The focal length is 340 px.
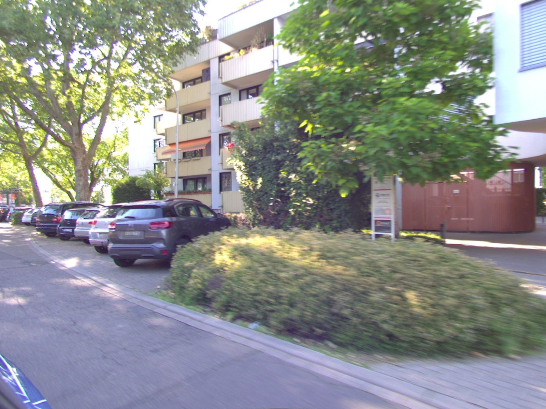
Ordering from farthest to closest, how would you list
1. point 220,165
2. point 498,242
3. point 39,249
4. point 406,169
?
point 220,165, point 39,249, point 498,242, point 406,169

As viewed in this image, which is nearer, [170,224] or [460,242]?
[170,224]

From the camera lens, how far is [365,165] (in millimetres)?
8471

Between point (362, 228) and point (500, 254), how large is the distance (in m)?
4.06

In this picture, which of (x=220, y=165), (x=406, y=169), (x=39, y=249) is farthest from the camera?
(x=220, y=165)

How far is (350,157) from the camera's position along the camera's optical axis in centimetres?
820

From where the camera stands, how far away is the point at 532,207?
13.5 meters

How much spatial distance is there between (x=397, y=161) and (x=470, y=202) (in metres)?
8.41

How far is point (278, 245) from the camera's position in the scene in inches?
217

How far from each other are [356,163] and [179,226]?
456cm

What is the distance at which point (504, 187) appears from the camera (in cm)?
1320

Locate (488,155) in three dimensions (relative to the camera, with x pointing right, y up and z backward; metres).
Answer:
(5.42, 1.20, -8.42)

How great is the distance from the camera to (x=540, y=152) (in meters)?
11.8

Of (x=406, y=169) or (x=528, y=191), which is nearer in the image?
(x=406, y=169)

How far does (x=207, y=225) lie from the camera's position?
31.6 feet

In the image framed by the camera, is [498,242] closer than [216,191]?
Yes

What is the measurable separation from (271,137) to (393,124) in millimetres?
6879

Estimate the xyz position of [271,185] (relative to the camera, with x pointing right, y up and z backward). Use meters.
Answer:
(-0.06, 0.74, -13.47)

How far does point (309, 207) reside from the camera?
38.9 feet

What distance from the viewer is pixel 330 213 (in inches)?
447

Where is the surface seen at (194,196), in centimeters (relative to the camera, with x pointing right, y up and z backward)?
(-608, 59, -2645)

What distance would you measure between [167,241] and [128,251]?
34.9 inches

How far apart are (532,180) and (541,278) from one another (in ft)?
29.6
